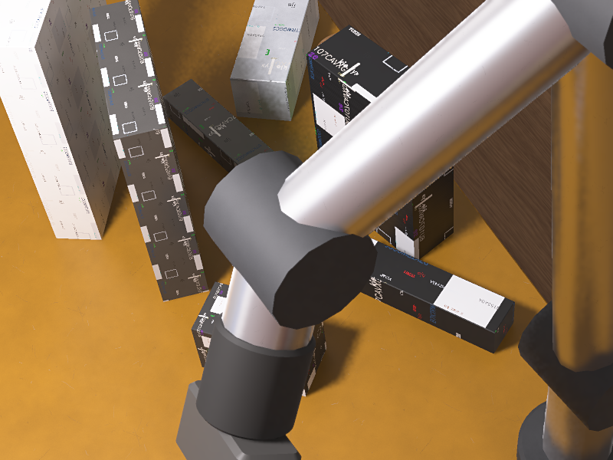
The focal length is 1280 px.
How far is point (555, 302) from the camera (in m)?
1.020
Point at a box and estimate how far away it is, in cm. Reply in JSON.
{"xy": [440, 298], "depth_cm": 134.2}
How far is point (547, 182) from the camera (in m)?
2.461
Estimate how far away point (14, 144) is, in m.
1.592
